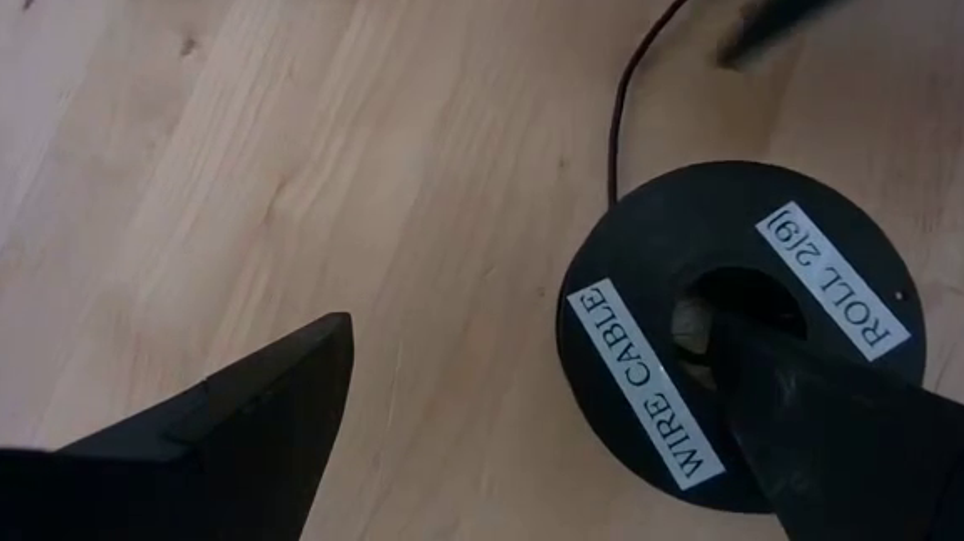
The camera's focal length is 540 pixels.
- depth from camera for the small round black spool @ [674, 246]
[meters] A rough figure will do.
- ~0.11 m
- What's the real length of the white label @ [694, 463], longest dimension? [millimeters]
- ~42 mm
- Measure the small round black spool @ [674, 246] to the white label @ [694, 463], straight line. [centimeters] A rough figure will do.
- ~4 cm
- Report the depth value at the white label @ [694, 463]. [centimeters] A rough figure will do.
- ~10 cm
